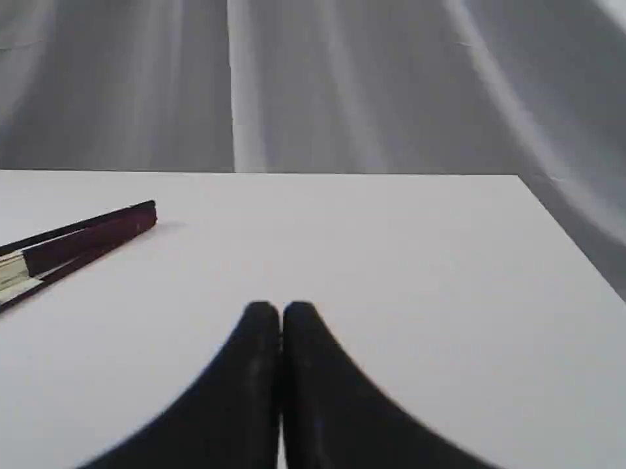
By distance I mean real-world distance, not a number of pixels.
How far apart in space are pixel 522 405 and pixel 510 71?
31.04 inches

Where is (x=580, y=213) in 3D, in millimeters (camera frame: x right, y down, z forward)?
(518, -42, 1188)

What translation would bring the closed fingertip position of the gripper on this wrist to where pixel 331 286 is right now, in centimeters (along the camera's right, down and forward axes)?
(2.3, 2.2, 39.0)

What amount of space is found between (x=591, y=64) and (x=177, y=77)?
0.726 m

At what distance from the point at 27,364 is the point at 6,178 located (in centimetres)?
36.1

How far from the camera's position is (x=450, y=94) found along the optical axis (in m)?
1.059

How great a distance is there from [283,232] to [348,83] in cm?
52.6

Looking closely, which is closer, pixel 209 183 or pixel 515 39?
pixel 209 183

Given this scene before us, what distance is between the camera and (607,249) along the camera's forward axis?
1.230 metres

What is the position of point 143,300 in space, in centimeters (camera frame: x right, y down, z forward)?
(-13.9, 5.5, 48.4)

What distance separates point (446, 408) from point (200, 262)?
0.252 m

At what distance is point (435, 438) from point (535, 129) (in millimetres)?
1125

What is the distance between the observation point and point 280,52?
100.1 cm

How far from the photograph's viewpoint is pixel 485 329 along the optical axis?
469 millimetres

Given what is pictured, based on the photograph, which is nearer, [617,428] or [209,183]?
[617,428]

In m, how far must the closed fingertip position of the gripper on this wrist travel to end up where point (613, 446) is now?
0.330

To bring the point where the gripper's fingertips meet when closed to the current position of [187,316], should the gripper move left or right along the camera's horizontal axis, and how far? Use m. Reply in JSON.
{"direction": "left", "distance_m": 0.092}

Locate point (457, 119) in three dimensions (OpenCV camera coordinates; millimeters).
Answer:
(262, -209, 1082)

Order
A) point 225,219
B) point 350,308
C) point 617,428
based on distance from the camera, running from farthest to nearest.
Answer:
point 225,219
point 350,308
point 617,428

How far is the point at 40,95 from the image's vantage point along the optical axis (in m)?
1.045

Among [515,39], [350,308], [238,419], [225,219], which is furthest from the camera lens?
[515,39]

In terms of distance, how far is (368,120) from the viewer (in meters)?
1.071

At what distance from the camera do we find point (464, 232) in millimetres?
601

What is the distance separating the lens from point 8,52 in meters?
1.007

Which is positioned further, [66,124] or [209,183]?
[66,124]

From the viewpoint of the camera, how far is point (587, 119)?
1098mm

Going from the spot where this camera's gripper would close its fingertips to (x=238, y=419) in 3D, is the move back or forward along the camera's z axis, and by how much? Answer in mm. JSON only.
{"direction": "back", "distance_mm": 49}
